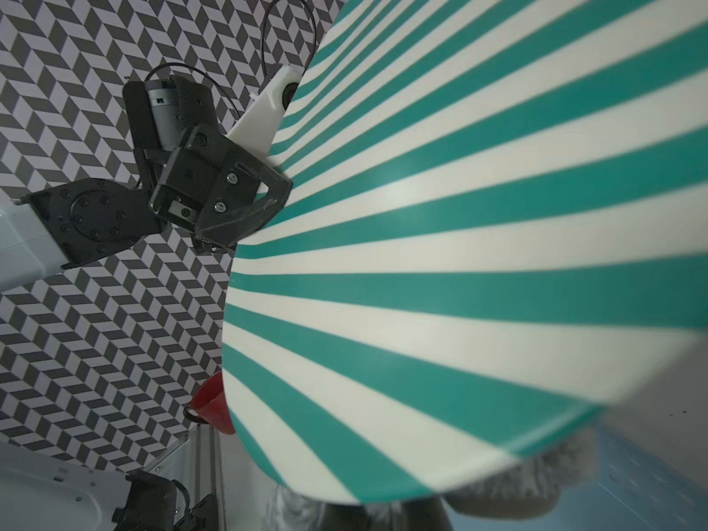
Input: From where the camera stands, is point (411, 302) or point (192, 257) closer?
Output: Point (411, 302).
Input: So how far away from us is point (375, 310) in this picture?
Output: About 77 mm.
Input: Point (84, 85) from point (192, 257), distance?
Output: About 310 mm.
Input: Depth estimate for point (73, 435), please.
Output: About 570 mm.
Input: Tell me how far into the scene point (91, 458) sits, measured from the camera.
Output: About 592 mm.
